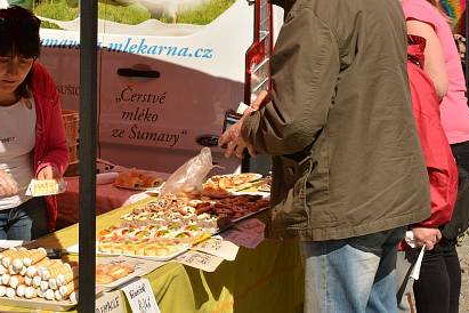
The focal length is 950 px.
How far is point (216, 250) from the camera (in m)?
3.424
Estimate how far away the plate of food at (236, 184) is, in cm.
455.1
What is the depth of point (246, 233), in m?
3.654
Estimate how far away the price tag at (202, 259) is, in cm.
326.4
